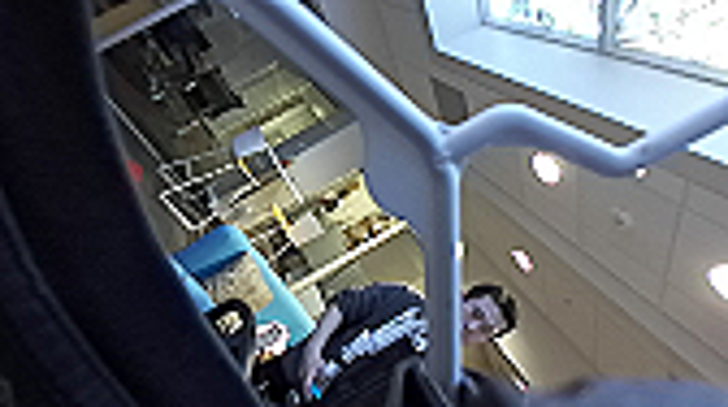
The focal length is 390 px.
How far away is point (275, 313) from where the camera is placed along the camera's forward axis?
2.006m

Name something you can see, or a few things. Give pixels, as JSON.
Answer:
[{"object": "garment", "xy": [67, 227]}, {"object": "person", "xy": [370, 335]}, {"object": "hanger", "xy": [439, 205]}]

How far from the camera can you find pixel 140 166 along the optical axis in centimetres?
336.3

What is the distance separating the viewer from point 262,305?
194.3 centimetres

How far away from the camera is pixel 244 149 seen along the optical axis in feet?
11.439
